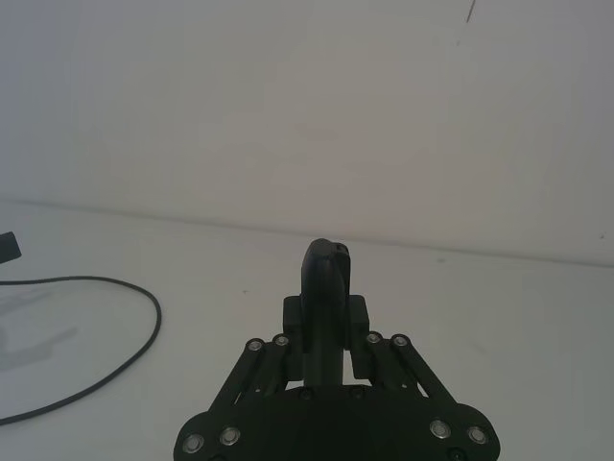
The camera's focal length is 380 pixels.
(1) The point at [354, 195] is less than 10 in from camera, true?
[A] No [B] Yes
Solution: A
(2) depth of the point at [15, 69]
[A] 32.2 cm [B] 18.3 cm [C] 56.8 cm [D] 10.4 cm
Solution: C
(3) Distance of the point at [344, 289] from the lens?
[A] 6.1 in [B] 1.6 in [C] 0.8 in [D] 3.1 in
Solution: A
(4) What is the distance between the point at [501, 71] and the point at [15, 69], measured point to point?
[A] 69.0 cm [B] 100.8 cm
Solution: A
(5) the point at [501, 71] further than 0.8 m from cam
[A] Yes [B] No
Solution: B
